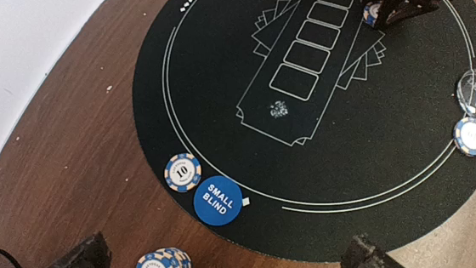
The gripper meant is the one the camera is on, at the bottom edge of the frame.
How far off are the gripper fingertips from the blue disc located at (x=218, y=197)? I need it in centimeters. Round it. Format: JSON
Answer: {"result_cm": 18}
